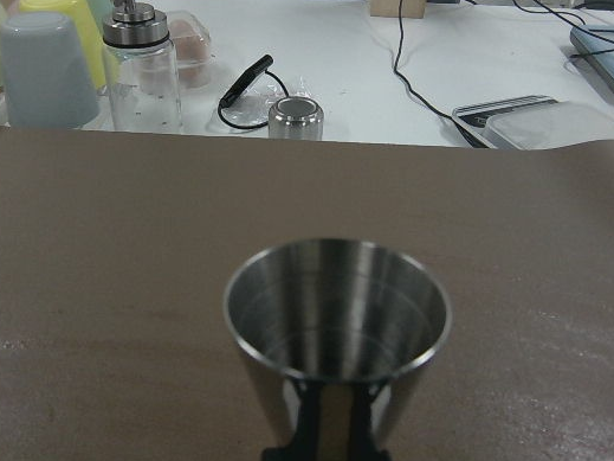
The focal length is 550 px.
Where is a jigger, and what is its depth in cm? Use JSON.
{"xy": [338, 321], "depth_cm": 16.9}
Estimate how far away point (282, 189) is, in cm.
35.9
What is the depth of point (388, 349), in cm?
16.3
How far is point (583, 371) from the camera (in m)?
0.25
